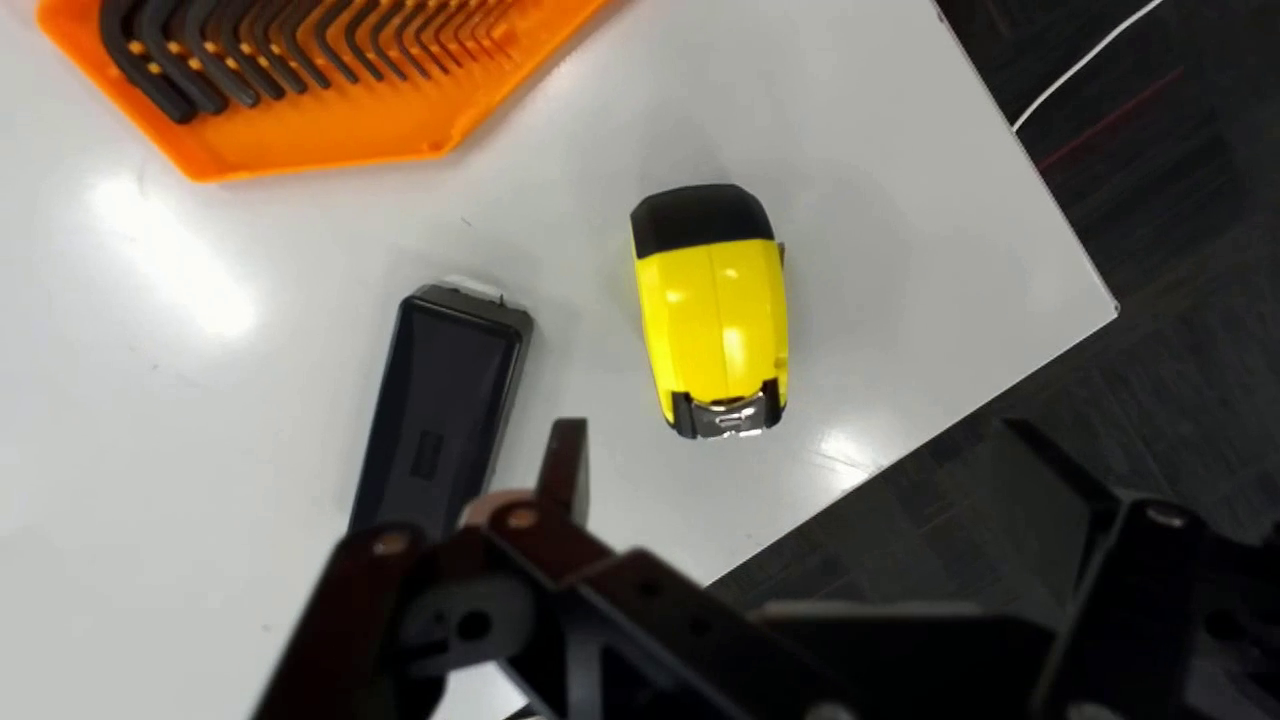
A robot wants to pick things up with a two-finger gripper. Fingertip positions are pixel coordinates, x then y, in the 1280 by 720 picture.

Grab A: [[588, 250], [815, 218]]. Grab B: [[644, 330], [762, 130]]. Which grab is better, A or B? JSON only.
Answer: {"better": "A", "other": "finger_hits_object"}

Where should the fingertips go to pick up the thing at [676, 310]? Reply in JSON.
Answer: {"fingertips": [[614, 324], [809, 297]]}

